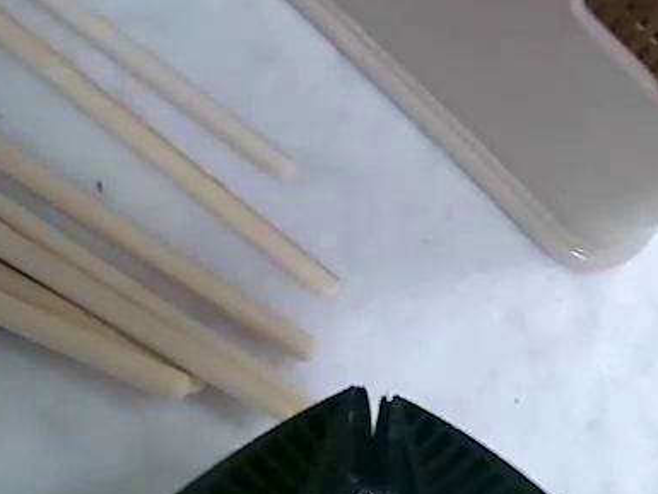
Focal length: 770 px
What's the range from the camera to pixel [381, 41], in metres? 0.17 metres
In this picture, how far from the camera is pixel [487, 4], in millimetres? 143 millimetres
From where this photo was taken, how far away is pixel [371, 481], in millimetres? 126 millimetres
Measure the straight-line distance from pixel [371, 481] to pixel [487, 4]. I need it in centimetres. 9 centimetres
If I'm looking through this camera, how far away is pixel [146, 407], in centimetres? 15 centimetres
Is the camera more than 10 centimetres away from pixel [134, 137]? Yes
